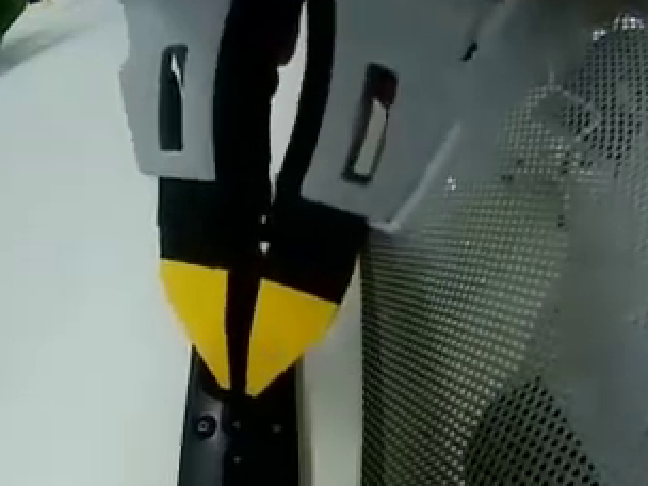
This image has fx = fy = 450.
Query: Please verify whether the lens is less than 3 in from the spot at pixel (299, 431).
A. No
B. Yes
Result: A.
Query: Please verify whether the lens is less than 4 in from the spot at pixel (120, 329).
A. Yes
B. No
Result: B.
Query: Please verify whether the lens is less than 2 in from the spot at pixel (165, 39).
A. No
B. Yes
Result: A.
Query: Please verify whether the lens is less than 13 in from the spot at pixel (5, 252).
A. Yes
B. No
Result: A.
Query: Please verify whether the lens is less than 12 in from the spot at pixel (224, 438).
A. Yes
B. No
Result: A.
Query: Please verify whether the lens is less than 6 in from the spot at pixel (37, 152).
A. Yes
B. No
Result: B.
